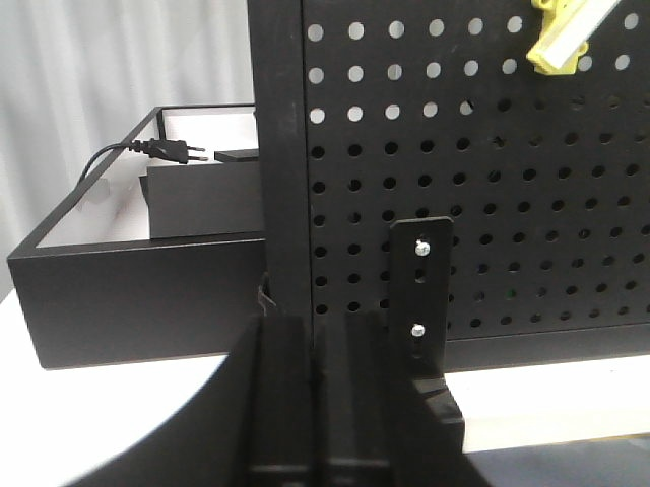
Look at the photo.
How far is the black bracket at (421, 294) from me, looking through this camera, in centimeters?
The depth is 24.2 centimeters.

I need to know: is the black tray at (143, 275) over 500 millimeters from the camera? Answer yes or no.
no

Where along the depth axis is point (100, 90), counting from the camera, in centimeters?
I'd say 87.9 centimeters.

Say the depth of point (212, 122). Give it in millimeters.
Point (212, 122) sits about 620 millimeters away.

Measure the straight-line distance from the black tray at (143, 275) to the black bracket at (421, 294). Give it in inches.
Around 5.6 inches.

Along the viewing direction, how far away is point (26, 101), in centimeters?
Looks like 87.4 centimeters.

